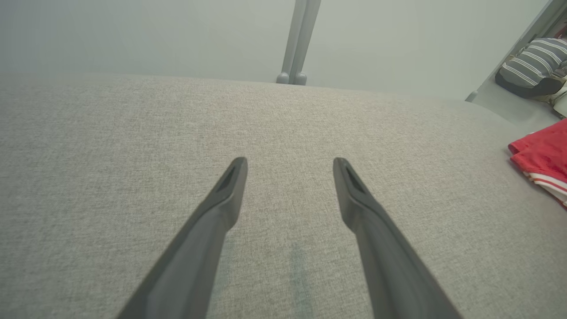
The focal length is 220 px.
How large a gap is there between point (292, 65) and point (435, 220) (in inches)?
22.84

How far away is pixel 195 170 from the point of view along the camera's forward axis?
0.171 meters

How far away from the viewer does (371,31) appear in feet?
2.113

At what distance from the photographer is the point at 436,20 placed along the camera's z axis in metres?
0.665

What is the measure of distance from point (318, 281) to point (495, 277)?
0.152m

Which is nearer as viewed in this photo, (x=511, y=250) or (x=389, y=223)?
(x=389, y=223)

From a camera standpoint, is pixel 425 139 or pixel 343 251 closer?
pixel 343 251

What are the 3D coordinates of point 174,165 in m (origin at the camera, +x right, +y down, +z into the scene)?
(-0.088, 0.008, 0.170)

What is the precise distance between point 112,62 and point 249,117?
1.654 feet

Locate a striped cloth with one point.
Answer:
[529, 73]

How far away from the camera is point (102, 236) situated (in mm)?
124

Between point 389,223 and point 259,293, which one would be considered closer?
point 389,223

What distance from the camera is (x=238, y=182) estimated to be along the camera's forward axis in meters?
0.095

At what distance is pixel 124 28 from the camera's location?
46.0 centimetres

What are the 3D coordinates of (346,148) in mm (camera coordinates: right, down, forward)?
(64, -7, 230)

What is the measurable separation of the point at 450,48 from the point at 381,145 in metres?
0.797

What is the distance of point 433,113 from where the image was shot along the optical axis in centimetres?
36.1

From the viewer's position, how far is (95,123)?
183mm

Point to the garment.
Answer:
(542,160)
